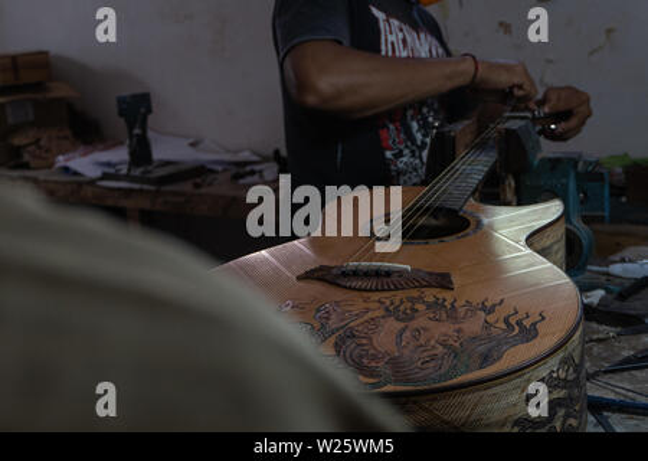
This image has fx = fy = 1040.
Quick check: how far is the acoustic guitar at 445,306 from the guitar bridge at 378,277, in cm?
~10.2 centimeters
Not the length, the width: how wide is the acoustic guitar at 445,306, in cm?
~38.7 centimeters
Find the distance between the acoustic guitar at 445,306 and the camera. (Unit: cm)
~110.4 centimeters
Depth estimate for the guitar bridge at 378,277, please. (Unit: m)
~1.175 meters
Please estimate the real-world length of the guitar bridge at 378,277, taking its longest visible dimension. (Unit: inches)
~6.8 inches
